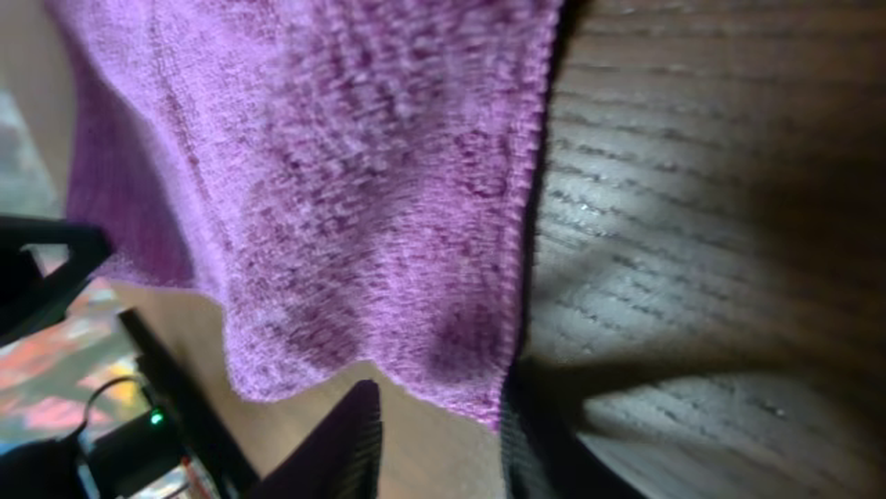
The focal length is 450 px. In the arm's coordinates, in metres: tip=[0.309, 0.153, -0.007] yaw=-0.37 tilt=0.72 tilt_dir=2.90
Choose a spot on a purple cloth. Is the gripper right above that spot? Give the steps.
Purple cloth: at (306, 147)
Going straight down, the gripper lands at: (458, 394)
Error right in the picture ≈ -0.041 m
Error up in the picture ≈ 0.047 m
Picture right, in the arm's axes = (cos(yaw), sin(yaw)) = (cos(-0.37), sin(-0.37)) = (0.932, -0.362)
Picture up, in the arm's axes = (-sin(yaw), cos(yaw)) = (0.362, 0.932)
Move = error right · picture right + error up · picture up = -0.041 · (0.932, -0.362) + 0.047 · (0.362, 0.932) = (-0.021, 0.059) m
Target = tip + move = (0.309, 0.153) + (-0.021, 0.059) = (0.288, 0.212) m
Length of the move = √((-0.021)² + 0.059²) = 0.063 m
Lined up (within 0.02 m)? 0.063 ≥ 0.02, so no
